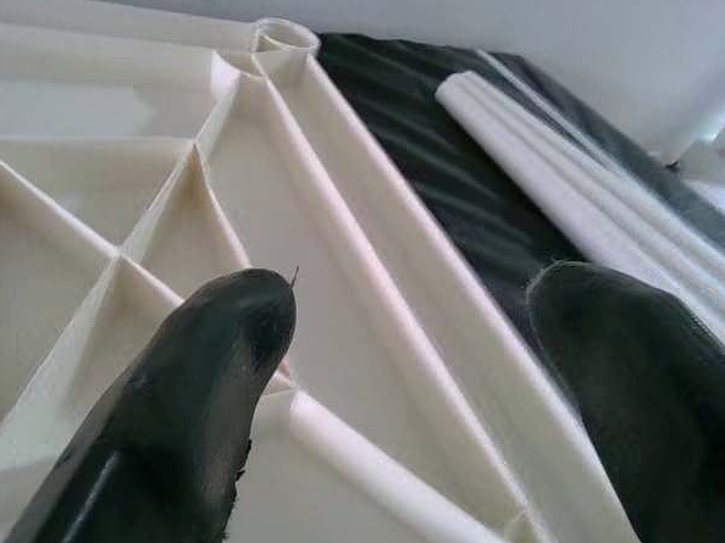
**Judging by depth only, is pixel (3, 262) nearer to the viewer than pixel (443, 181)?**
Yes

**Estimate how far from the lens pixel (292, 190) is.**
The camera is 32.9 centimetres from pixel (292, 190).

**checking depth order, pixel (355, 262) or pixel (638, 448) nearer the camera?**
That would be pixel (638, 448).

